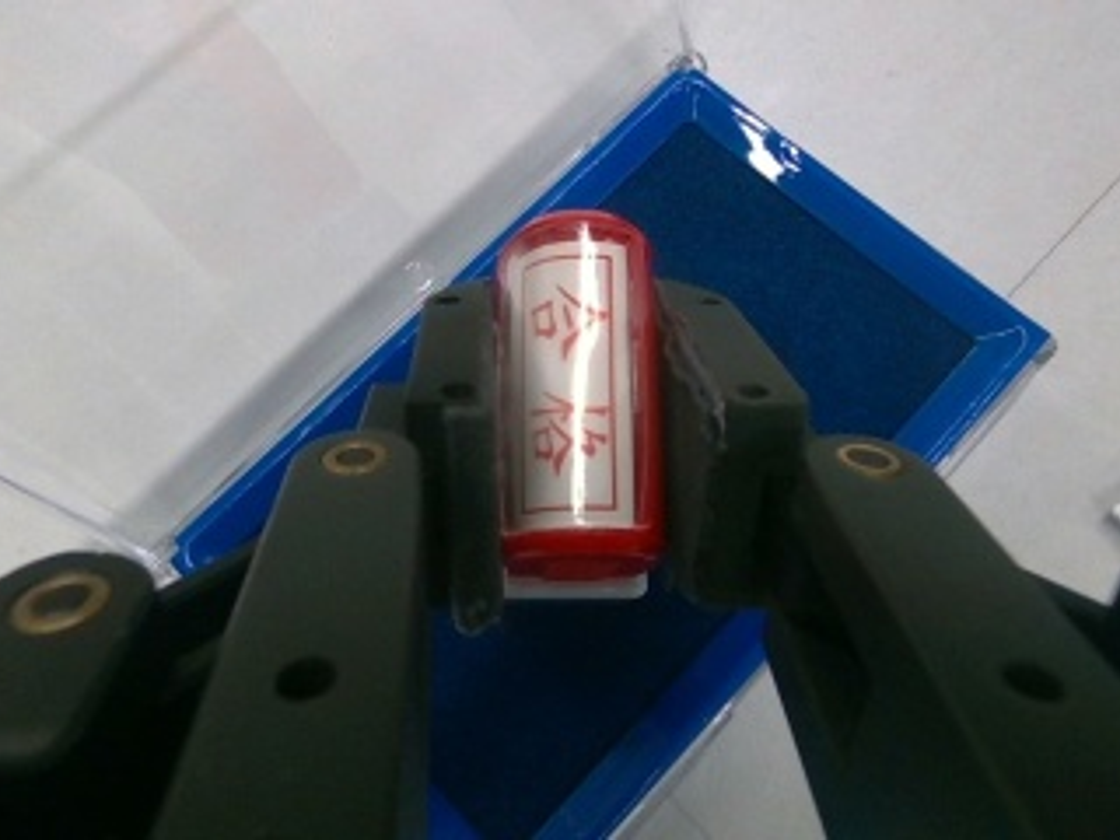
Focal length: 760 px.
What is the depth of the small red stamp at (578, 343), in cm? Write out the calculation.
Actual size ≈ 5.2 cm
Edges: (575, 211), (584, 585)
Apparent size = sqrt((584 - 575)^2 + (585 - 211)^2) = 374 px
Distance from the camera = focal length * actual size / apparent size = 760 * 5.2 / 374 = 10.6 cm
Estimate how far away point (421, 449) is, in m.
0.086
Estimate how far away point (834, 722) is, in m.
0.072
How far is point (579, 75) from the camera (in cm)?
16.5
